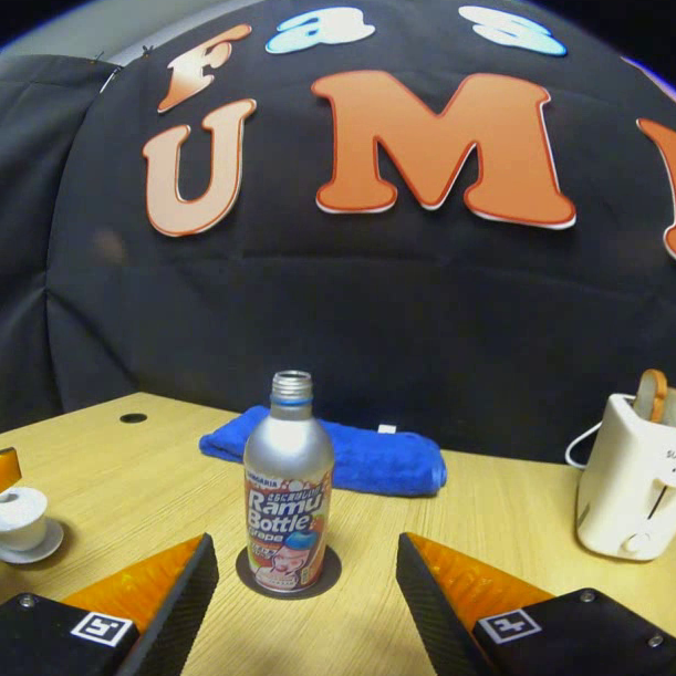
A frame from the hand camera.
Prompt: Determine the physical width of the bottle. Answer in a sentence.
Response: The bottle measures 4.5 cm across.

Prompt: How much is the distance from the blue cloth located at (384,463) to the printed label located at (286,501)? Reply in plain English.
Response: Straight-line distance, the blue cloth located at (384,463) to the printed label located at (286,501): 21.7 cm.

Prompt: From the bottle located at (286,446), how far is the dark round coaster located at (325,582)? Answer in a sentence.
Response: A string stretched from the bottle located at (286,446) to the dark round coaster located at (325,582) would measure 13.6 cm.

